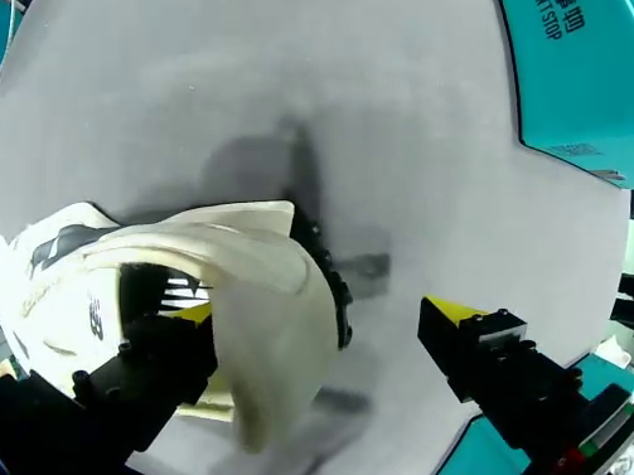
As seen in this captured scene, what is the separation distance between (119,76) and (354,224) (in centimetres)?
20.8

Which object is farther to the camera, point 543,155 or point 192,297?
point 543,155

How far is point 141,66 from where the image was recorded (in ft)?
0.43

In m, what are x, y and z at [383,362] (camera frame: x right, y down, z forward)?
(0.050, 0.097, 0.185)

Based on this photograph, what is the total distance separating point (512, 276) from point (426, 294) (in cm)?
8.9

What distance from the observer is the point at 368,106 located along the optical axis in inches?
6.02

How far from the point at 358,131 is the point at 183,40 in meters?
0.14

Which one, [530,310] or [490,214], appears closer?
[490,214]

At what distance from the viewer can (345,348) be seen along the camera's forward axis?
0.18 metres

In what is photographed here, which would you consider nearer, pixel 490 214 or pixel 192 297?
pixel 192 297

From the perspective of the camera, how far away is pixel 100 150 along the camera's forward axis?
14.1 centimetres

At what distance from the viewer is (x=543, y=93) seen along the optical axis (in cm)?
12.7

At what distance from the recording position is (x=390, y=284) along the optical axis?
0.570 ft

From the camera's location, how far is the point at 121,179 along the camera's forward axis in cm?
14.7

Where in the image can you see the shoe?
(260, 292)

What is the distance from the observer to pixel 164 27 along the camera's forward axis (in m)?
0.13

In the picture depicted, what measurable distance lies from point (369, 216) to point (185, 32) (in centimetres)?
18.6

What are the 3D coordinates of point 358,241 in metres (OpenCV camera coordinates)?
(0.026, 0.002, 0.167)
